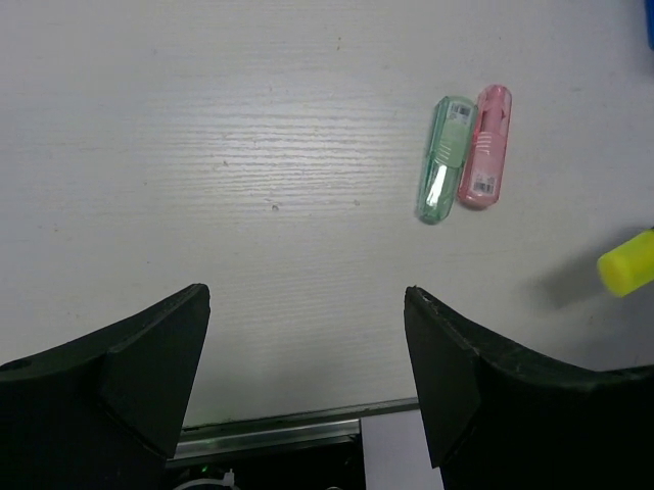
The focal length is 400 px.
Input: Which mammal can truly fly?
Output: The bat
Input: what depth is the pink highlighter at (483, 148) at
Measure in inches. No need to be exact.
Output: 11 inches
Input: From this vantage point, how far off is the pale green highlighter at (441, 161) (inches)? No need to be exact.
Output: 10 inches
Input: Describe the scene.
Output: Two black gripper fingers reach over a pale tabletop with a faint wood grain. A green and a pink highlighter-like item lie side by side, with a bright yellow object at the right edge and a bit of blue in the top right corner. A metal strip runs along the table's edge at the bottom.
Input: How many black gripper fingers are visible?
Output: There are two black gripper fingers.
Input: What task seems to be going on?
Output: Picking up or sorting small items
